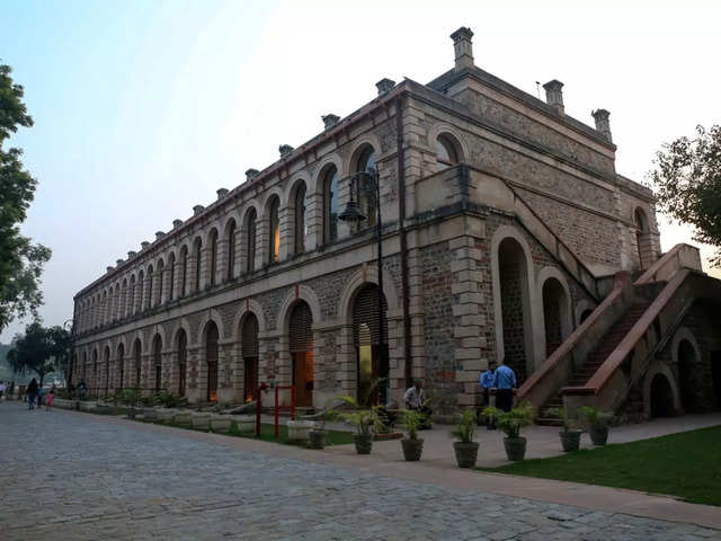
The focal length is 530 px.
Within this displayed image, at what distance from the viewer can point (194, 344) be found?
27.7 meters

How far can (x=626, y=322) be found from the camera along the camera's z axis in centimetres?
1545

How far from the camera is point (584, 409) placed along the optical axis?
9523 mm

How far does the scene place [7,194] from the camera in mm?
21656

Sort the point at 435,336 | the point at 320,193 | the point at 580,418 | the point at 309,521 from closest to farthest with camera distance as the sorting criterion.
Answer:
1. the point at 309,521
2. the point at 580,418
3. the point at 435,336
4. the point at 320,193

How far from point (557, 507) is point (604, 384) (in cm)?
731

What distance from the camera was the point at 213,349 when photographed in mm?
26578

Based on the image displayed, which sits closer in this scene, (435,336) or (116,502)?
(116,502)

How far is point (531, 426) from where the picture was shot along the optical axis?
12641mm

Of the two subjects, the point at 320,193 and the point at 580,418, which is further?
the point at 320,193

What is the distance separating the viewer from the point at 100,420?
20156 mm

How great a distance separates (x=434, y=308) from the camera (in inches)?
583

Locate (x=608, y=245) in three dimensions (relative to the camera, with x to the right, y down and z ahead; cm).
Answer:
(1113, -114, 2384)

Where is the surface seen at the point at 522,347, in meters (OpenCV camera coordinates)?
(4.84, 2.31, 15.95)

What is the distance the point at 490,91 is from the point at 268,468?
16902 mm

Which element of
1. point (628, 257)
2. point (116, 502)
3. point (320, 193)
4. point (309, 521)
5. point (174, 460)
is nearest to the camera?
point (309, 521)

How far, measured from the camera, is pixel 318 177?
66.3ft

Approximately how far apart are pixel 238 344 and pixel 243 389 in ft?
6.56

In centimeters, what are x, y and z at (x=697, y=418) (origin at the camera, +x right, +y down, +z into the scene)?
(859, 377, 1355)

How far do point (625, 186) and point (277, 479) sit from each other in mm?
24776

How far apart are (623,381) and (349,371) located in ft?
26.5

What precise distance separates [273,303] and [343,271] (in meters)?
4.84

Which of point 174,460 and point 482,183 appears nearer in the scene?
point 174,460
